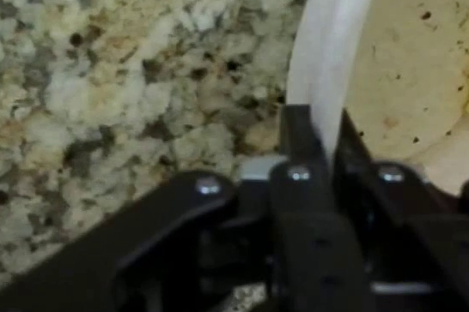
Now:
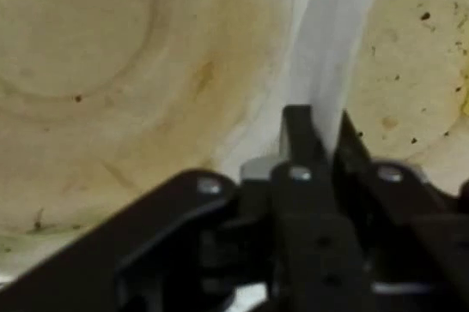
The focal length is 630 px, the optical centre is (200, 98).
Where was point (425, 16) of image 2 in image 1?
moved
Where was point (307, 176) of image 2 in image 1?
on the gripper
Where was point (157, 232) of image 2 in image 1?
on the gripper
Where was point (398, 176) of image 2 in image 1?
on the gripper
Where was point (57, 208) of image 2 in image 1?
out of view
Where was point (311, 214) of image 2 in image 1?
on the gripper
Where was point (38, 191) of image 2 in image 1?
out of view
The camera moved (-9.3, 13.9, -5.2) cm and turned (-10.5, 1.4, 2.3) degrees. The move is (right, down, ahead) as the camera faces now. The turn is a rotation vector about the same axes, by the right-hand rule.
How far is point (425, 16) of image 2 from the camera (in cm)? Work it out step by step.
Same point in image 1: it moved, so can't triangulate
Estimated depth: about 23.9 cm
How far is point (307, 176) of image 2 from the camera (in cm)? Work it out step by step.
Same point in image 1: it moves with the camera, so can't triangulate
Estimated depth: about 12.8 cm
